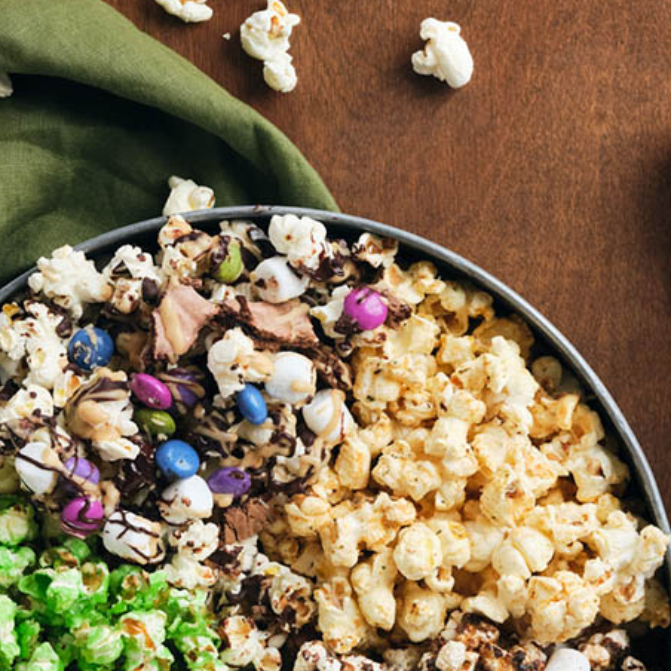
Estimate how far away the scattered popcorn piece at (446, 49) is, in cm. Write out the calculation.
Edge pixels: (450, 21), (450, 88)
Actual size ~ 2.2 cm
Size in pixels = 88 - 21 = 67 px
Focal length ~ 2290 px
Distance from the camera = focal length * actual size / size in pixels = 2290 * 2.2 / 67 = 75.2 cm
